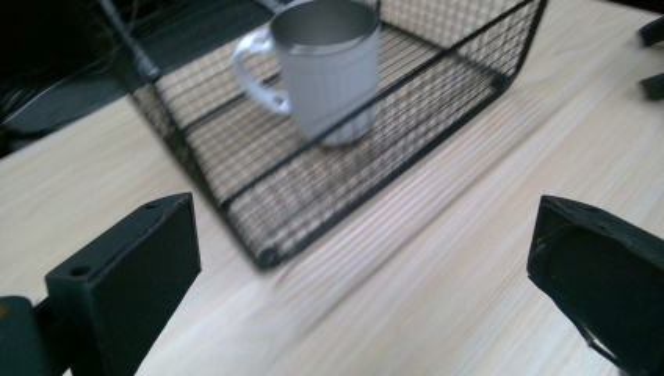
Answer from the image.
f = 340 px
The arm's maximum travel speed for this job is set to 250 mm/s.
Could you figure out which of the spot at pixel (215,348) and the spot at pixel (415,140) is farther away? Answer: The spot at pixel (415,140).
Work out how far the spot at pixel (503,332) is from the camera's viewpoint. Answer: 21.9 centimeters.
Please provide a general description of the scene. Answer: A black wire mesh basket containing a white mug with a grey interior rests on a light wood-grain surface. Black gripper fingers are visible at the left and right sides of the view, with empty space between them. The image is somewhat blurry, and the area beyond the surface at the upper left is dark.
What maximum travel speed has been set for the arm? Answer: The maximum travel speed is set to 250 mm/s.
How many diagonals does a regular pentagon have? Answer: A regular pentagon has five diagonals.
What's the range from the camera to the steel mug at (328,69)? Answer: 25.2 centimeters.
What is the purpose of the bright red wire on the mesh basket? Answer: The basket's wire is black, not red.
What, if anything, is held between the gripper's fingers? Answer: The gripper is not holding anything between its fingers.
